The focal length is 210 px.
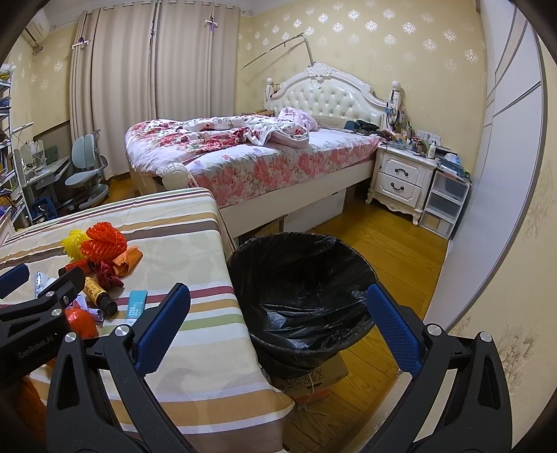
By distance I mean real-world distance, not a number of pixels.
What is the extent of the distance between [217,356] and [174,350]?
0.04 meters

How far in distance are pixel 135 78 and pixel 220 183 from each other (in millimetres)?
2493

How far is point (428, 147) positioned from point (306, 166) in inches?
52.84

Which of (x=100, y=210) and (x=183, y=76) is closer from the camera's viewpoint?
(x=100, y=210)

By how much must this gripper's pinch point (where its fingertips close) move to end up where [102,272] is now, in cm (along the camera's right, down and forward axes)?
(-22.0, 2.2, 6.5)

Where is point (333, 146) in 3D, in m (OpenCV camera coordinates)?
(0.325, -0.468, 1.201)

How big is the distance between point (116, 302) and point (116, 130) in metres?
2.83

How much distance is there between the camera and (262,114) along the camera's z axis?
252.9cm

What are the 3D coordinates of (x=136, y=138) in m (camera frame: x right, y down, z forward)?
(-1.057, -0.636, 1.236)

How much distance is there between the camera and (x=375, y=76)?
5.352 feet

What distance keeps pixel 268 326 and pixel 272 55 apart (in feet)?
10.87

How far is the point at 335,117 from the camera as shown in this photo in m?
1.89

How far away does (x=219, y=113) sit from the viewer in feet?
9.37

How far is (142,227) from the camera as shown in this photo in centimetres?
32.5

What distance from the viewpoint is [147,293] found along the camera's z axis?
0.21 m

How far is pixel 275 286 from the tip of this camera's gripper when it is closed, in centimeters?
33.7

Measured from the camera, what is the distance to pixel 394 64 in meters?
1.43

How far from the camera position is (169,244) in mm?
293

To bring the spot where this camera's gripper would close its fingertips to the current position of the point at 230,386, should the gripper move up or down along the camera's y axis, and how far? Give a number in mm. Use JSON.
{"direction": "down", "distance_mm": 101}

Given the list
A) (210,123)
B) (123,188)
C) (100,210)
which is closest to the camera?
(100,210)

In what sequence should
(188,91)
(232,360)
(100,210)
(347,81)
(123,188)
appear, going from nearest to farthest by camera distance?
(232,360), (100,210), (347,81), (123,188), (188,91)

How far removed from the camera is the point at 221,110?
9.355 ft

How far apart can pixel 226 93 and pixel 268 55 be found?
875 millimetres

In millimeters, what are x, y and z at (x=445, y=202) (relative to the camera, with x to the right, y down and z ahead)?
(1328, -176, 1335)

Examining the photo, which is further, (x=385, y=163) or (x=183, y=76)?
(x=183, y=76)

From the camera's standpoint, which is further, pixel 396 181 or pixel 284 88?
pixel 284 88

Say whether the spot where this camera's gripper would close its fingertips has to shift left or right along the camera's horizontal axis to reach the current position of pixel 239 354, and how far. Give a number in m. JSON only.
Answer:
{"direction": "left", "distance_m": 0.038}
